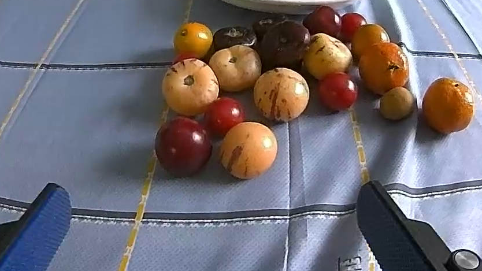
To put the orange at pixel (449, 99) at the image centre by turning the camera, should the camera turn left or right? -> right
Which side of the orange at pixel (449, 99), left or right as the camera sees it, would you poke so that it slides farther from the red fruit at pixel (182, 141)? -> left
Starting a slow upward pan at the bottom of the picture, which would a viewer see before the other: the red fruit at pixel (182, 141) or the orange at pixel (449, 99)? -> the red fruit
